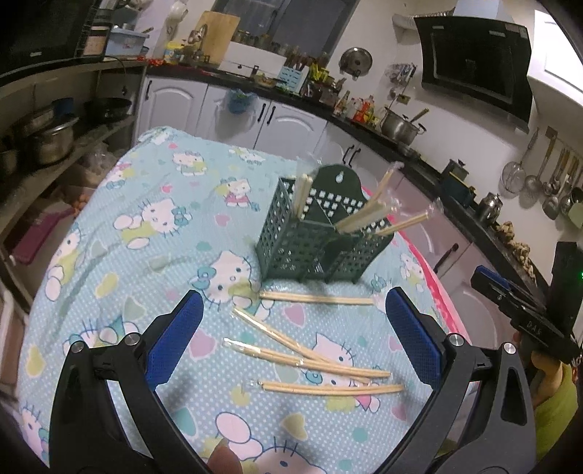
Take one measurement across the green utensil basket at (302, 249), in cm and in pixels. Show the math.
True span ≈ 17.2 cm
Opposite edges: (322, 280), (327, 165)
Span in pixels = √((327 - 322)² + (280 - 165)²) = 115 px
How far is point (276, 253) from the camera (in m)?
0.281
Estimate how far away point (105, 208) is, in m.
0.268
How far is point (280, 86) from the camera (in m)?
1.528
